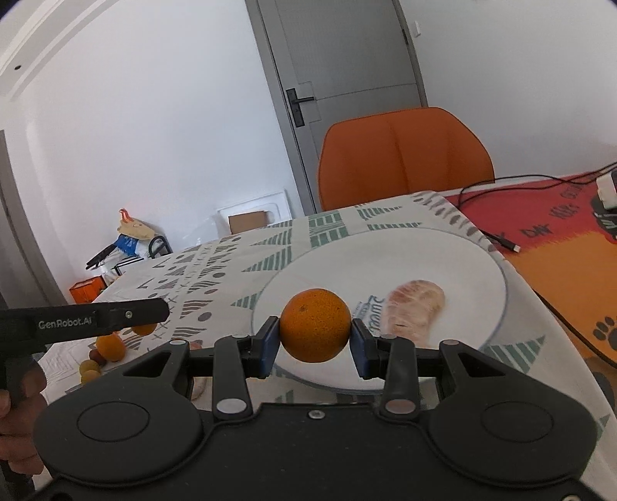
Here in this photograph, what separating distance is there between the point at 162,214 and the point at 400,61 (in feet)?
6.040

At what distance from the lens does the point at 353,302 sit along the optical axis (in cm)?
26.8

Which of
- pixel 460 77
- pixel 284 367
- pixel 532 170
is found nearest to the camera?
pixel 284 367

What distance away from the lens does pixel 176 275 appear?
45.4 cm

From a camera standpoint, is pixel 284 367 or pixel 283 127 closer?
pixel 284 367

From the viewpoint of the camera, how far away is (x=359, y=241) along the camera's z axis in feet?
1.023

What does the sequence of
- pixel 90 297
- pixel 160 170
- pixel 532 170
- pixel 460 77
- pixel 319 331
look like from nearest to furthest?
pixel 319 331 < pixel 532 170 < pixel 460 77 < pixel 160 170 < pixel 90 297

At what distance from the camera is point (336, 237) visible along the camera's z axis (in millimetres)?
415

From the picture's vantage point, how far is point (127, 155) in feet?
5.242

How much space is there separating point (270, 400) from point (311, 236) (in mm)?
281

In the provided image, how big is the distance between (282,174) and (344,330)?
166.9cm

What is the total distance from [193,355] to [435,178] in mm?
773

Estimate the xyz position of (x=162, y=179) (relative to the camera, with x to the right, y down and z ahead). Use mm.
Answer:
(-1043, -506, 1688)

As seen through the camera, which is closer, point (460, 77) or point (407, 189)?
point (407, 189)

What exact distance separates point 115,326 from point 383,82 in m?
1.746

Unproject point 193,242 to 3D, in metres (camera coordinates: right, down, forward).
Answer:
(-0.786, -0.080, 1.709)

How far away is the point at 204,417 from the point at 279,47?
179.8 cm

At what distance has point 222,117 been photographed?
1532mm

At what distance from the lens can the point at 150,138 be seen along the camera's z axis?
156.0 centimetres

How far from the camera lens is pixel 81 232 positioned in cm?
182.1

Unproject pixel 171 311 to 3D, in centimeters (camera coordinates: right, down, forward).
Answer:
(-19.3, 7.5, 34.0)

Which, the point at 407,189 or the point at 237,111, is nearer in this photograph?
the point at 407,189

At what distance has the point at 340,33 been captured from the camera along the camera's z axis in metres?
1.303
